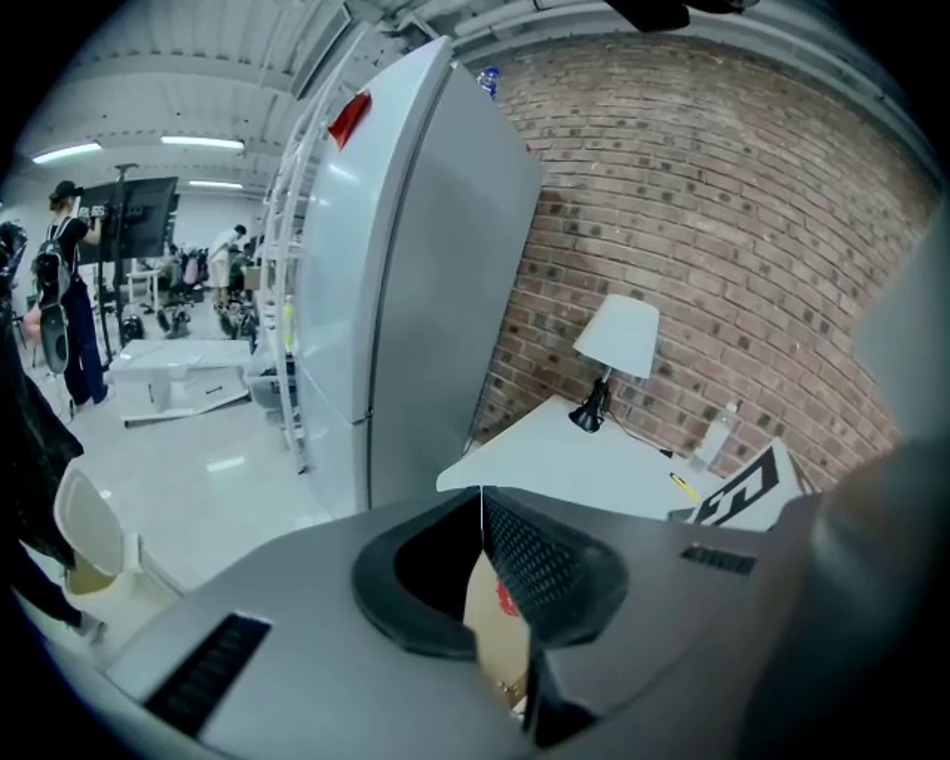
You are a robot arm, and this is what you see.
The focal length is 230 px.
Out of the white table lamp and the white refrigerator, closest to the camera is the white refrigerator.
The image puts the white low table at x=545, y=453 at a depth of 442 millimetres.
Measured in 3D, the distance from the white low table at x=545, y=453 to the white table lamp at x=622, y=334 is 324 millimetres.
